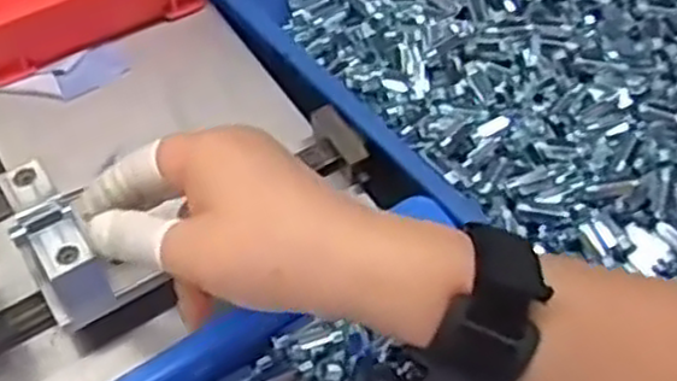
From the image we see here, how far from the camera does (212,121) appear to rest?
1.677ft

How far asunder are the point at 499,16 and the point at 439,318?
0.28 m

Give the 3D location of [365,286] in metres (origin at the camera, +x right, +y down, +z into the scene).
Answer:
(0.010, 0.035, 0.327)

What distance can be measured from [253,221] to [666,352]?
0.16 m

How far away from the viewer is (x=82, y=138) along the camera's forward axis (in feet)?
1.62

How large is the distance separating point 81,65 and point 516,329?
0.32m

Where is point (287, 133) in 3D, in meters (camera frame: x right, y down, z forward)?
(-0.029, -0.032, 0.502)

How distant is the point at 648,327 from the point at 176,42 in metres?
0.33

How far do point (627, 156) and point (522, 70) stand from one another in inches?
3.14

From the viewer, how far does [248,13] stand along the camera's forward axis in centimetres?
53.4

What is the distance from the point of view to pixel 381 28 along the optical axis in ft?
1.81

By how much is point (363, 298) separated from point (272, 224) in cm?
4.3

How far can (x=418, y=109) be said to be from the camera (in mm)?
519

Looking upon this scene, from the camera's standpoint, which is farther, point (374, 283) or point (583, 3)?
point (583, 3)

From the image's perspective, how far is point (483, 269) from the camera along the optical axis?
32.2 cm

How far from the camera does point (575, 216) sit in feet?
1.57

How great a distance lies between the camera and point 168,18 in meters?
0.55

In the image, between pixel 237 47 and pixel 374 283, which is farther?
pixel 237 47

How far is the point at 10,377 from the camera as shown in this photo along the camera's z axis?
480mm

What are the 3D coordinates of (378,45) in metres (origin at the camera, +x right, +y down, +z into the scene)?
(0.025, -0.088, 0.543)
